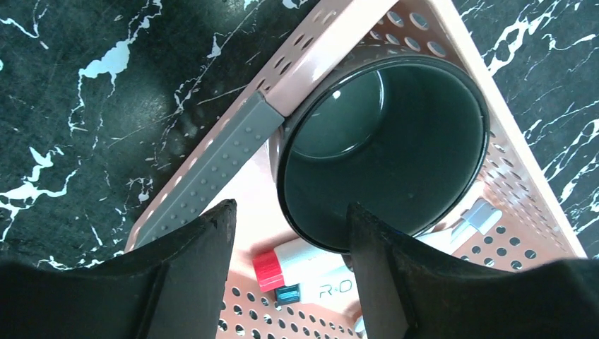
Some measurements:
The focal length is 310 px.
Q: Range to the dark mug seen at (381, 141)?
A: about 19.0 centimeters
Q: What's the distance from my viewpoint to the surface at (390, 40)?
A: about 14.5 centimeters
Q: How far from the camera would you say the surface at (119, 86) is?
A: about 16.2 centimeters
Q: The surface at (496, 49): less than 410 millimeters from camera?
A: yes
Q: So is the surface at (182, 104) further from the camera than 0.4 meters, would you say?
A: no
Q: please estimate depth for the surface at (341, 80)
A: about 9.7 centimeters
